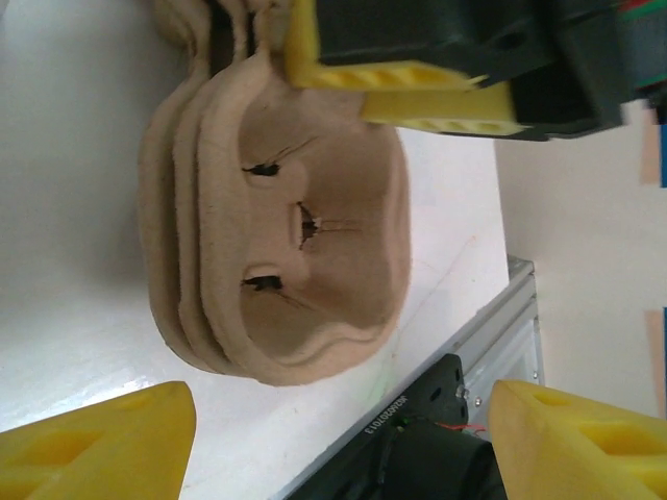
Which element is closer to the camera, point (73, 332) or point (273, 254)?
point (73, 332)

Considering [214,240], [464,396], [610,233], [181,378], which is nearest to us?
[214,240]

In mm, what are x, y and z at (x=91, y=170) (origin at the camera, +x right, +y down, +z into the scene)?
(-90, -29, 150)

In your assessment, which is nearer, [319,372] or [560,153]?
[319,372]

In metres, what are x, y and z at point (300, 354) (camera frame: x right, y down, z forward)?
(-0.011, 0.035, 0.136)

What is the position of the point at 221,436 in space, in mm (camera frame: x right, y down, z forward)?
(-53, 88, 190)

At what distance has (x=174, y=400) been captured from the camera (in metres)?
0.084

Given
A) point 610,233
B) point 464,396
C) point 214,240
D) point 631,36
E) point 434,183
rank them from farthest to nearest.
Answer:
1. point 610,233
2. point 464,396
3. point 434,183
4. point 214,240
5. point 631,36

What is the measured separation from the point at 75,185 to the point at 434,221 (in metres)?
0.249

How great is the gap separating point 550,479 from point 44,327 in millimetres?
155

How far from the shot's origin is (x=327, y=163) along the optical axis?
17.7 centimetres

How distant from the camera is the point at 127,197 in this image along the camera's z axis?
0.160 meters

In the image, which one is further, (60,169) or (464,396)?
(464,396)

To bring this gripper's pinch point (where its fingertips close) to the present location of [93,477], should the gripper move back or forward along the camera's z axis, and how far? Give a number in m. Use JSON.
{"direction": "back", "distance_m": 0.035}

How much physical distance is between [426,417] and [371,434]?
66 mm

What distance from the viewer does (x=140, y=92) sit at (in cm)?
16.3

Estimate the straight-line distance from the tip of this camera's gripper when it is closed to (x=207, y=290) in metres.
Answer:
0.046

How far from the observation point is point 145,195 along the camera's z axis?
0.114m

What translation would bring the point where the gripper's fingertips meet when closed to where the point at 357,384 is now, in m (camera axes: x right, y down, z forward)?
(0.014, 0.051, 0.167)

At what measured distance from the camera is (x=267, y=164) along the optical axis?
173 mm

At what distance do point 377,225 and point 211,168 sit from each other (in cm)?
9.0

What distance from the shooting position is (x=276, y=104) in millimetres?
133

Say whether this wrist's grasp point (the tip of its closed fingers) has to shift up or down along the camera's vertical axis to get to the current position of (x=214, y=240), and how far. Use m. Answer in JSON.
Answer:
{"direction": "up", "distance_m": 0.037}

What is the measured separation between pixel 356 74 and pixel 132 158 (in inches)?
4.10

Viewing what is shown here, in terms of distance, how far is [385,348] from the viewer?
0.281 metres

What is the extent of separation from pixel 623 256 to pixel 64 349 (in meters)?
0.500

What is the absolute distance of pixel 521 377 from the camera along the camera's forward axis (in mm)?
466
